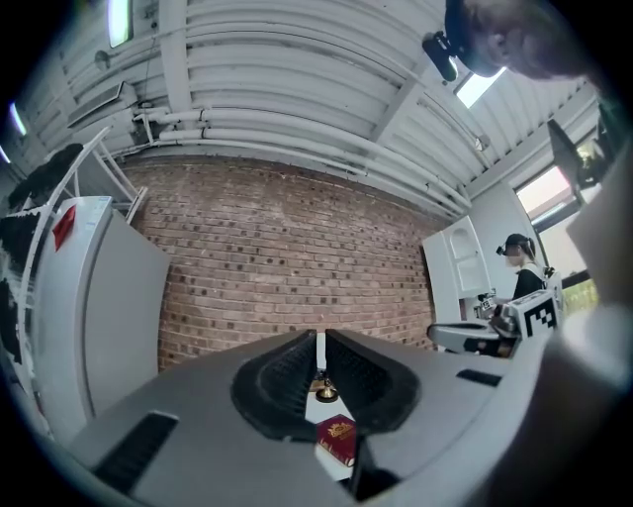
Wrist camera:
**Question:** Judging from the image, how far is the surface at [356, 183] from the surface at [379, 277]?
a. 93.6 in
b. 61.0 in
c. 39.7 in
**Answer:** c. 39.7 in

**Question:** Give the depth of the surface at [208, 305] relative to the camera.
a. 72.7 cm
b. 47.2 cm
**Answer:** a. 72.7 cm

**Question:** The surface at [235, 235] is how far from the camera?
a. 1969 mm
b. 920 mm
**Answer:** b. 920 mm

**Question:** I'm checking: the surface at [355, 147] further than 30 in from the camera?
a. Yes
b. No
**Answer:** a. Yes

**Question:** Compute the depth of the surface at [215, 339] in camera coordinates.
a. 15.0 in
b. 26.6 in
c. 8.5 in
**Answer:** b. 26.6 in

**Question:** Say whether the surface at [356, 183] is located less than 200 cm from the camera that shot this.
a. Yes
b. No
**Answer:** a. Yes

